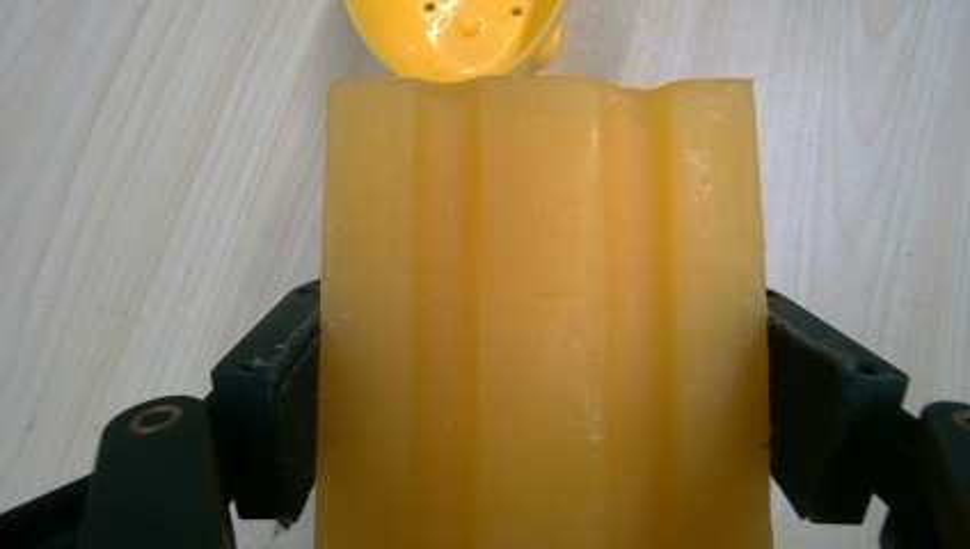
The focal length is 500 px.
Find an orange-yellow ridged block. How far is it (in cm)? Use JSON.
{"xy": [543, 367], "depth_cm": 7.2}
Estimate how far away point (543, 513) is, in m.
0.071
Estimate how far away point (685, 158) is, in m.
0.074
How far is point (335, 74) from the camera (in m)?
0.205
